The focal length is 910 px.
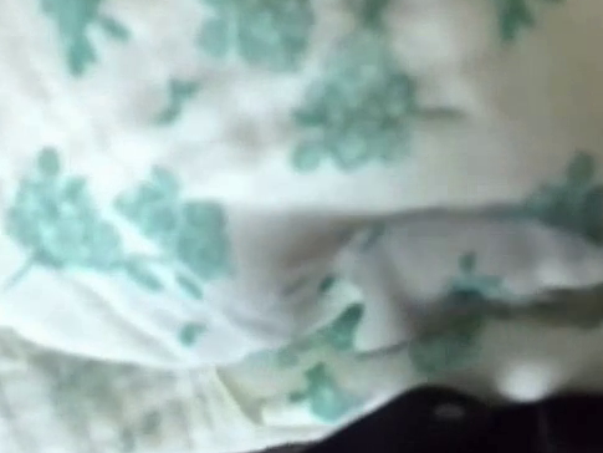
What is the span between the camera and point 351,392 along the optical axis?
0.137m

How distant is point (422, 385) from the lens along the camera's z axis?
0.124m

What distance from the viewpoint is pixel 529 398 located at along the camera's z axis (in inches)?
4.82

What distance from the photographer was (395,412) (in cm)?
11.7

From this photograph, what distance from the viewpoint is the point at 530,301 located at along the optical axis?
0.396 feet

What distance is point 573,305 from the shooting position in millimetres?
119

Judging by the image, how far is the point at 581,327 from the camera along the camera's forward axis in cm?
11.8

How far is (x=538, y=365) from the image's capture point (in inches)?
4.70
